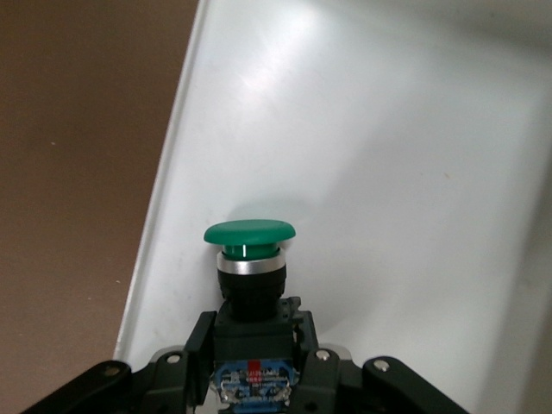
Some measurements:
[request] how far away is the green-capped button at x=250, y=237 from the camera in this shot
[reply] 131 mm
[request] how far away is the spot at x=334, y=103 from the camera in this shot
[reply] 162 mm
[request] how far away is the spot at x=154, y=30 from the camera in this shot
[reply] 226 mm
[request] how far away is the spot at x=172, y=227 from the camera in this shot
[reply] 165 mm
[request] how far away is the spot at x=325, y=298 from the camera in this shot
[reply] 170 mm
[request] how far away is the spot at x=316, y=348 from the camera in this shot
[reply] 125 mm
